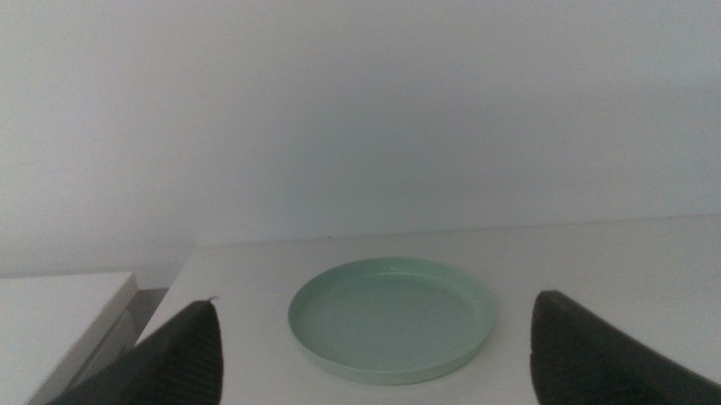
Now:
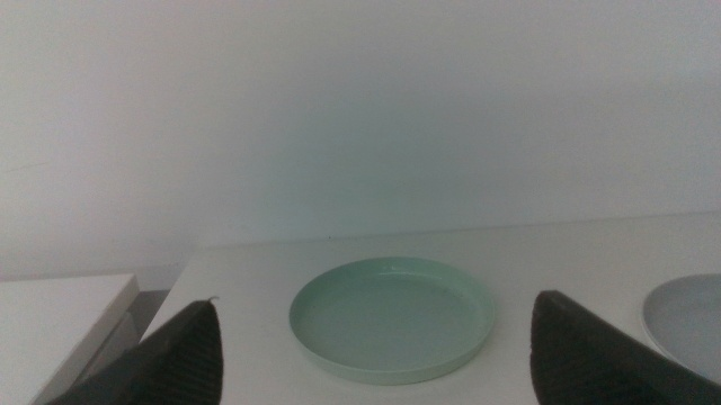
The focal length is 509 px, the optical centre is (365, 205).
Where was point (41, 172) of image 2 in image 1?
[40, 170]
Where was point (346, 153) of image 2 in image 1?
[346, 152]
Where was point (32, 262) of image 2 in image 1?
[30, 260]
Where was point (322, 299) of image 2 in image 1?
[322, 299]
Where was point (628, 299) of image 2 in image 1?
[628, 300]
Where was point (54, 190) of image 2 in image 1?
[53, 188]
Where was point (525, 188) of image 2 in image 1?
[525, 188]
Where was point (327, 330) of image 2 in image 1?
[326, 329]
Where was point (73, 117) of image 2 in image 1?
[73, 115]
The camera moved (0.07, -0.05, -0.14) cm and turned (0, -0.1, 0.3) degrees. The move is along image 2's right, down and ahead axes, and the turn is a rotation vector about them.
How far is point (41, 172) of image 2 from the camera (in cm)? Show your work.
Same point in image 1: (40, 170)
Lens distortion: small
Corrected for the turn = (40, 170) rotated by (0, 0.1, -0.3) degrees = (41, 172)
Shift in x = 41 − 41 = 0 px, too small to triangulate
Depth by eye ≈ 60.8 cm
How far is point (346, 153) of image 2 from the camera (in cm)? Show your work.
Same point in image 1: (346, 152)
Lens distortion: small
Corrected for the turn = (346, 152) rotated by (0, 0.1, -0.3) degrees = (347, 152)
Shift in x = 347 − 346 = 1 px, too small to triangulate
Depth by eye ≈ 61.2 cm
